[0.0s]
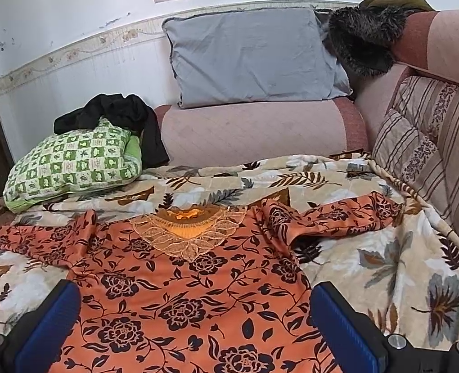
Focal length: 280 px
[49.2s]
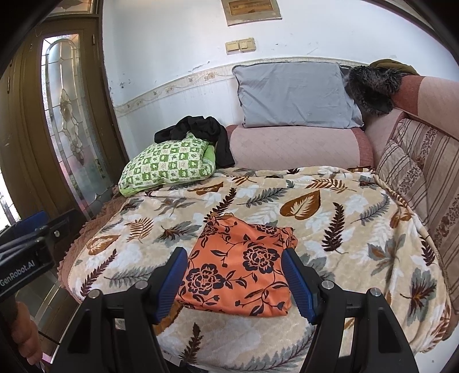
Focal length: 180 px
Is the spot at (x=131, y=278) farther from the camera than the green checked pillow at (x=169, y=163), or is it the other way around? The green checked pillow at (x=169, y=163).
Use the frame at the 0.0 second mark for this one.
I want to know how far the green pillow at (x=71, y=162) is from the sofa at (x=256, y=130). 59.9 cm.
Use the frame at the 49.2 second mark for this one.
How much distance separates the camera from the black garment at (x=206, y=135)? 83.5 cm.
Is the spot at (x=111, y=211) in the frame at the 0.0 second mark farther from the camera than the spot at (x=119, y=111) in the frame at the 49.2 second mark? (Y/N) N.
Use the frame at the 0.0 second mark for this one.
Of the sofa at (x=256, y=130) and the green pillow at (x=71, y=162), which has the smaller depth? The green pillow.
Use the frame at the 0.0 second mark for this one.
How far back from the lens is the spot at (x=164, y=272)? 50.5 cm.
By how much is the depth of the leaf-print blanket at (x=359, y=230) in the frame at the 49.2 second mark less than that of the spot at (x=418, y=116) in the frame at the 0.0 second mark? 25.1 cm.
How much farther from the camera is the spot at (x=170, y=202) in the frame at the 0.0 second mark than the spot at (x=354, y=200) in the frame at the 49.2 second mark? 22.9 cm.
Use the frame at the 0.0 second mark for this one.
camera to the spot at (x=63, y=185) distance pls 76.4 cm.
